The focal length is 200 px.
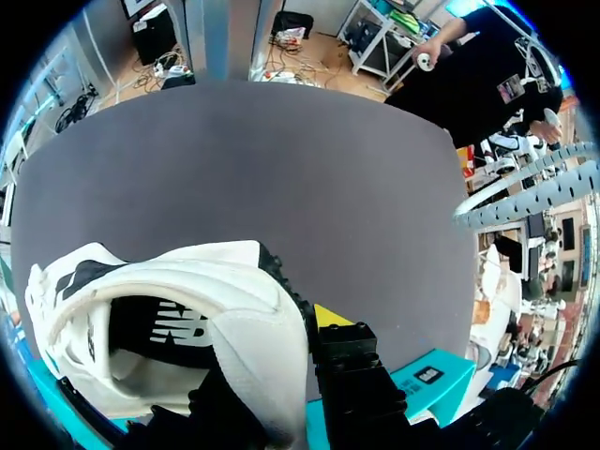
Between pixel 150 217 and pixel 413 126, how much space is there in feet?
2.102

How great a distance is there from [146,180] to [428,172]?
0.612 meters

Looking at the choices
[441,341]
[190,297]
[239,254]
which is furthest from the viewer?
[441,341]

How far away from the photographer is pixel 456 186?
0.446 meters

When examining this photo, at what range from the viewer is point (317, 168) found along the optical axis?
0.329m

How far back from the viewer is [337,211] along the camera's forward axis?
12.91 inches

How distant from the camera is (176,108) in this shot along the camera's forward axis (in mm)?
277

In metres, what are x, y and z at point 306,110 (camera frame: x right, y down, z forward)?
(0.016, -0.237, 0.342)

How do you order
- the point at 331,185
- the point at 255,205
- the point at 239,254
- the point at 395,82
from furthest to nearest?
the point at 395,82 → the point at 331,185 → the point at 255,205 → the point at 239,254

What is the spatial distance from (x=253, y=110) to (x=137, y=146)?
23.3 cm

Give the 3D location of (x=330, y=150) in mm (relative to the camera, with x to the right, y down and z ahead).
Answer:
(59, -146, 341)

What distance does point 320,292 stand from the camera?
0.303 m

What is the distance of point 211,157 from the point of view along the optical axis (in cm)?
28.7

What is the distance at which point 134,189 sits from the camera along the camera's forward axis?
0.245 m

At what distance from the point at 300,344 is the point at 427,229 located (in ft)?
1.400

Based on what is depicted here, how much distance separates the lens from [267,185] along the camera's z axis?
304mm

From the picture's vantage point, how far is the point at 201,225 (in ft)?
0.890

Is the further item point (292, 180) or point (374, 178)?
point (374, 178)

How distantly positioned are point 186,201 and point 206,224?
0.052 meters

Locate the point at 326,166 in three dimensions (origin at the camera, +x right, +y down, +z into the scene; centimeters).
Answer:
(5.0, -11.2, 33.5)

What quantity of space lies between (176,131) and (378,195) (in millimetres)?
395

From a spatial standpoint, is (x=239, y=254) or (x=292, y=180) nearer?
(x=239, y=254)

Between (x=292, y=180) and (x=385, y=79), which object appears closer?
(x=292, y=180)
